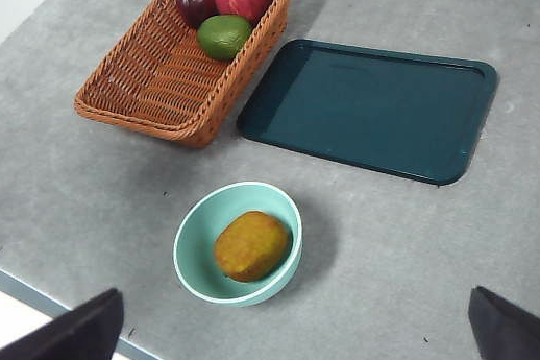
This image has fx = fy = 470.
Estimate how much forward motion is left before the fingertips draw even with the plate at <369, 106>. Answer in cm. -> 42.3 centimetres.
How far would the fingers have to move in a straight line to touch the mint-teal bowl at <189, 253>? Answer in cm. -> 32.8 centimetres.
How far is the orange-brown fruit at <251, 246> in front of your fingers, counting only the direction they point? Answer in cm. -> 27.1 centimetres.
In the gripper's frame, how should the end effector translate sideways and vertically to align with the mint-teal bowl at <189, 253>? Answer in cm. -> Left by 9.9 centimetres, down by 14.0 centimetres.
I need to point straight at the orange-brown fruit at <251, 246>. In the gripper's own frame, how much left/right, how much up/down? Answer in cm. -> Left by 4.0 centimetres, down by 12.9 centimetres.
